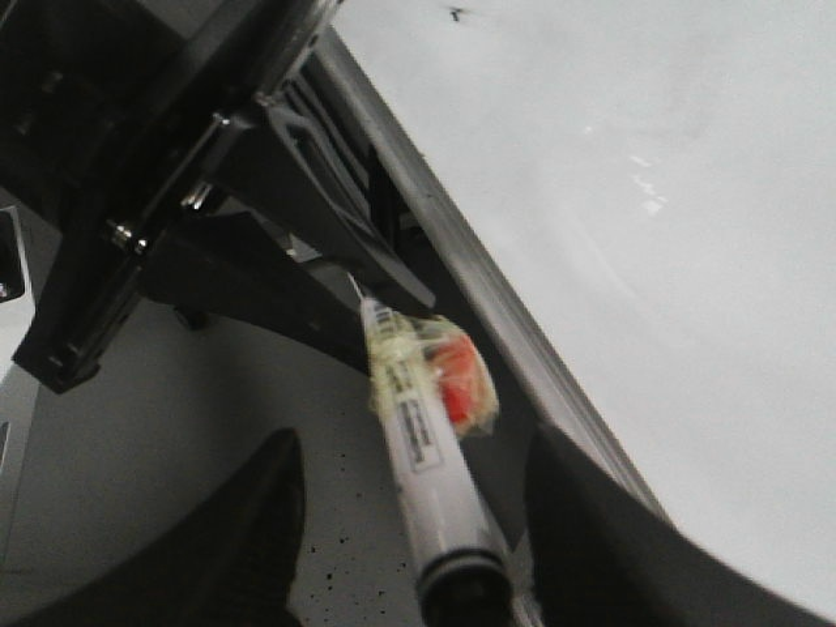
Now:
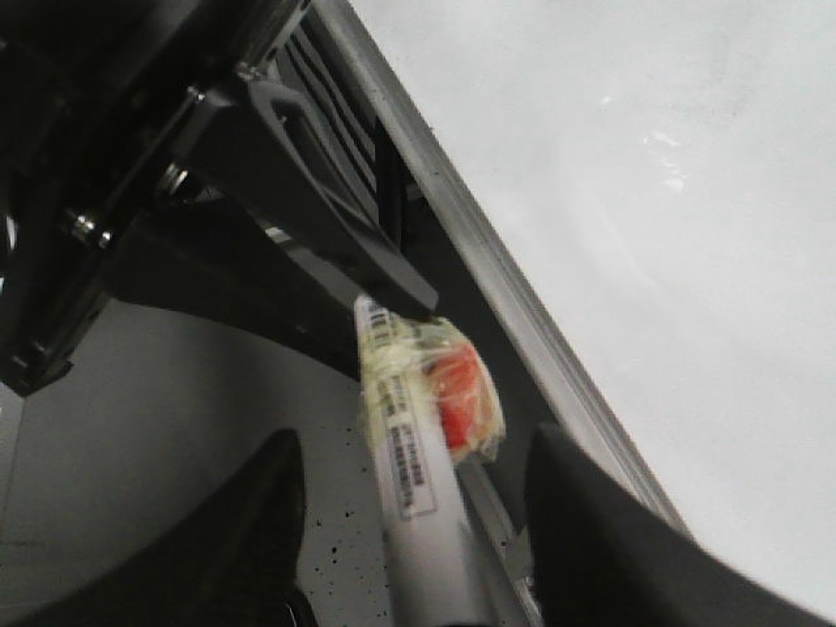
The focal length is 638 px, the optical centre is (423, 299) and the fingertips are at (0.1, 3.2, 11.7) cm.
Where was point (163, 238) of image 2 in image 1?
[194, 247]
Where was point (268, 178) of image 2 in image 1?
[286, 193]
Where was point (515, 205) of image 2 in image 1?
[503, 224]
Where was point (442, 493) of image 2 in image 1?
[444, 452]
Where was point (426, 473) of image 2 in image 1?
[433, 437]
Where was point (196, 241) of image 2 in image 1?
[222, 249]
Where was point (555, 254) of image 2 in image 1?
[541, 267]
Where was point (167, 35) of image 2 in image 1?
[197, 69]
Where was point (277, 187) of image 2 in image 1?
[293, 201]
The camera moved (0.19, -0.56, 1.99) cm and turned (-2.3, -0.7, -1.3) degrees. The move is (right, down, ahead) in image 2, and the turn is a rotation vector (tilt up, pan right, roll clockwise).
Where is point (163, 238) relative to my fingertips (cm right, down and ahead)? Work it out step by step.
Same point in image 1: (194, 247)
Lens distortion: small
Corrected for the turn = (194, 247) rotated by (2.3, 0.7, 1.3) degrees = (203, 216)
Shift in x = 203 - 163 = 40 px
Pixels from centre = 203 - 423 = -220 px
Depth = (focal length × move right - pixels from centre × move ahead) / shift = (638 × 0.19 - (-220) × 1.99) / 40 = (121.22 - (-437.8)) / 40 = 559.02 / 40 = 14.0 cm
Right of the camera = (x - centre x) × depth / focal length = (163 - 423) × 14.0 / 638 = -5.7 cm
Down from the camera = (y - centre y) × depth / focal length = (238 - 299) × 14.0 / 638 = -1.3 cm
Offset = (right, down, depth) - fingertips = (-5.7, -1.3, 14.0) - (0.1, 3.2, 11.7) = (-5.8, -4.5, 2.3) cm
Between the fingers? no
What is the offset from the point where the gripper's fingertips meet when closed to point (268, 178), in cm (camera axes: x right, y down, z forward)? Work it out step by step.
Same point in image 1: (286, 193)
Lens distortion: small
Corrected for the turn = (286, 193) rotated by (2.3, 0.7, 1.3) degrees = (296, 164)
Shift in x = 296 - 268 = 28 px
Pixels from centre = 296 - 423 = -127 px
Depth = (focal length × move right - pixels from centre × move ahead) / shift = (638 × 0.19 - (-127) × 1.99) / 28 = (121.22 - (-252.73)) / 28 = 373.95 / 28 = 13.4 cm
Right of the camera = (x - centre x) × depth / focal length = (268 - 423) × 13.4 / 638 = -3.3 cm
Down from the camera = (y - centre y) × depth / focal length = (178 - 299) × 13.4 / 638 = -2.5 cm
Offset = (right, down, depth) - fingertips = (-3.3, -2.5, 13.4) - (0.1, 3.2, 11.7) = (-3.4, -5.7, 1.7) cm
Between the fingers? no
